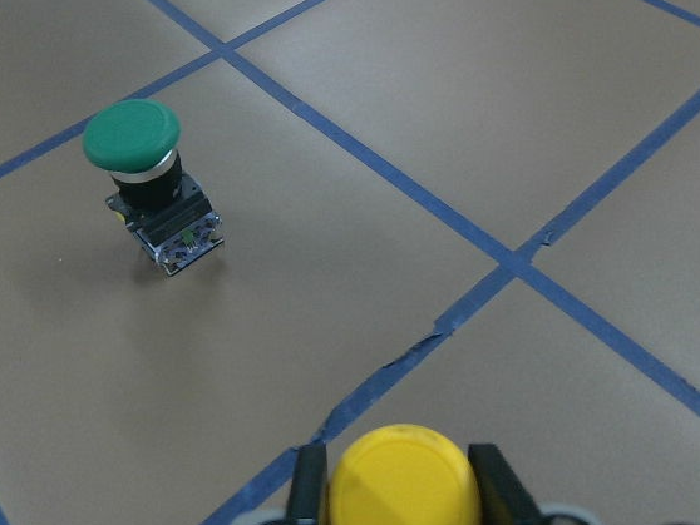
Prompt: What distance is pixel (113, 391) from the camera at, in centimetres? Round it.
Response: 26 cm.

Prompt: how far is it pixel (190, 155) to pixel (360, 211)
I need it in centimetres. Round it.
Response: 11 cm.

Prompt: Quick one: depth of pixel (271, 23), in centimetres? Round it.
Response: 40 cm.

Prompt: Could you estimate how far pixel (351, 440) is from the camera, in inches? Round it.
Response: 9 in.

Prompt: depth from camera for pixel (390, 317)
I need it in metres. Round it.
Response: 0.27 m.

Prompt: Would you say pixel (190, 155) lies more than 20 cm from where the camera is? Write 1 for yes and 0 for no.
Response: 1

